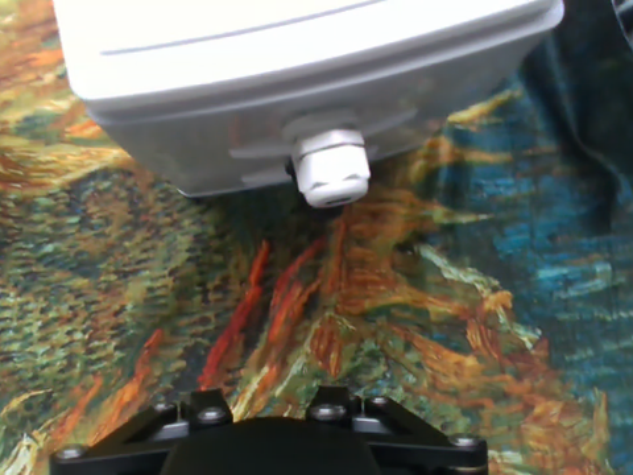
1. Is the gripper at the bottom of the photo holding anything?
No, it's empty.
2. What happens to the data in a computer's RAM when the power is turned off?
It is normally lost, because RAM needs power to keep its contents.
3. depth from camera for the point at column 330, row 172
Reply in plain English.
Roughly 22.7 centimetres from the viewpoint.
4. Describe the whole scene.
A pale plastic box with a white, nut-like fitting on its side sits at the top of the view. Behind it is a surface with a vivid, painting-like pattern, and a black gripper reaches in from the bottom edge. Something dark and glossy is at the upper right.
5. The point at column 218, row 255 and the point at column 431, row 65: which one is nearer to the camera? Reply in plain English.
The point at column 431, row 65, it seems.
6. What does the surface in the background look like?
It is covered in a colorful, painterly pattern of orange, red, green and blue strokes.
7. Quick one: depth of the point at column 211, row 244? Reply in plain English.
Depth: 39.1 centimetres.
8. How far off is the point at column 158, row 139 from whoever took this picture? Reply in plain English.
Around 23.4 centimetres.
